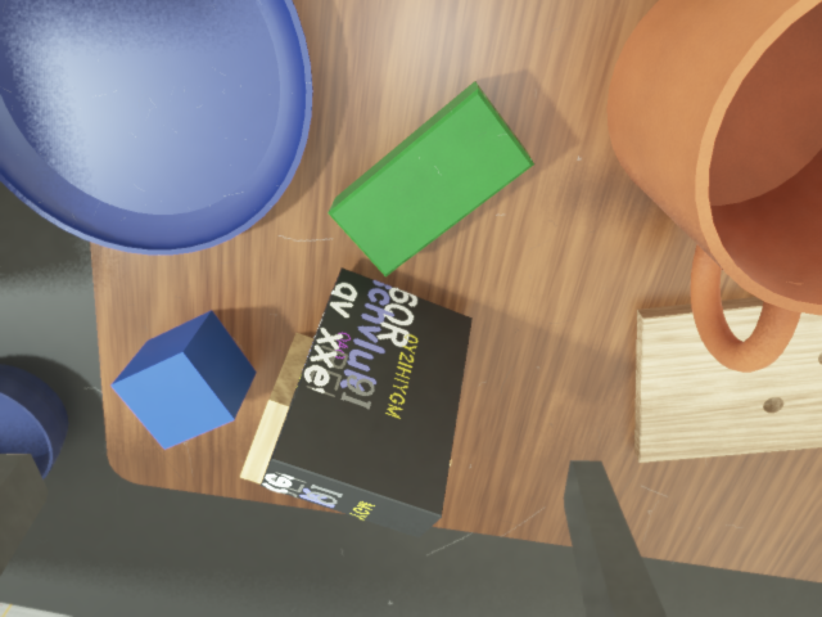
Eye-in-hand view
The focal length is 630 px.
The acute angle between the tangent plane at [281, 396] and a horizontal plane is 89 degrees.
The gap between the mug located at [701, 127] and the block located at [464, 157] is 30 mm.
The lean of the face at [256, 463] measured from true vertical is 90 degrees.
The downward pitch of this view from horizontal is 63 degrees.
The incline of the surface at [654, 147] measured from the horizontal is 90 degrees.
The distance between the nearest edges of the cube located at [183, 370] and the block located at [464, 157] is 75 mm.
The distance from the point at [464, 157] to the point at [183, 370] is 133 mm.
